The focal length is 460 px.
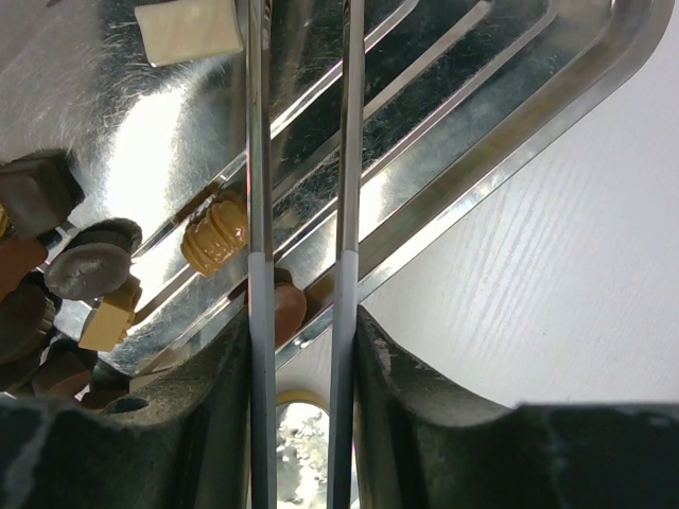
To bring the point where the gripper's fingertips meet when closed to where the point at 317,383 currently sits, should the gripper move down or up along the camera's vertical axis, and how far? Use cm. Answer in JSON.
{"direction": "down", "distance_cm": 5.1}

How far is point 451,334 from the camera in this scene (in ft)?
0.84

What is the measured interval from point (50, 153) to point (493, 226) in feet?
0.67

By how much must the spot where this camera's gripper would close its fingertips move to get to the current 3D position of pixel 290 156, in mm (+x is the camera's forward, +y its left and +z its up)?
(48, 10, 61)

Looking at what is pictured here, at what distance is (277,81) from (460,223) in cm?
11.2

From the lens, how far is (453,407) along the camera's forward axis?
0.07 meters

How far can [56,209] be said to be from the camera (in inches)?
6.37

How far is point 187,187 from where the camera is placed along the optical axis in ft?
0.63

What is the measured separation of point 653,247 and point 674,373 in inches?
4.01

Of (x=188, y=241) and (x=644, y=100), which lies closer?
(x=188, y=241)

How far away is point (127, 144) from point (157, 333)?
0.293 ft

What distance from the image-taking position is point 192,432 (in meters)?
0.07

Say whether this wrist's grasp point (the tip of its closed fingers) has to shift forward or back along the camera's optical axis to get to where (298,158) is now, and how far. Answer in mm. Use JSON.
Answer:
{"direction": "forward", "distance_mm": 50}

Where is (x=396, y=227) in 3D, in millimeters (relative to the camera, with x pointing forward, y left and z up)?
(218, -26, 13)

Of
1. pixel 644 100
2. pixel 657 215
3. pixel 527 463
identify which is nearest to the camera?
pixel 527 463

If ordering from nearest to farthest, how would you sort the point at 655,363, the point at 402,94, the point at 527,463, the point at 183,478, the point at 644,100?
the point at 527,463 < the point at 183,478 < the point at 402,94 < the point at 644,100 < the point at 655,363

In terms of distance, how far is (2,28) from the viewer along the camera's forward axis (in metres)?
0.16

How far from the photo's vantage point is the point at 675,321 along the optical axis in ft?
0.95

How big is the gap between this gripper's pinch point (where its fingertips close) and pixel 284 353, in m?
0.08

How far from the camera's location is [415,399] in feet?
0.25

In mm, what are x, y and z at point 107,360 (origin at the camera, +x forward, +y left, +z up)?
(213, 112, -51)

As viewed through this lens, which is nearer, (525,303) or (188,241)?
(188,241)

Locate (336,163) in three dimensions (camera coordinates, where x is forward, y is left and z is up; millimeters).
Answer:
(203, 2, 40)

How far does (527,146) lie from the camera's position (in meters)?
0.21

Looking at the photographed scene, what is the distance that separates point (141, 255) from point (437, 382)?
0.16 meters

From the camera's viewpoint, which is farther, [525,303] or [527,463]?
[525,303]

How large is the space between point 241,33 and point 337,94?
0.05 meters
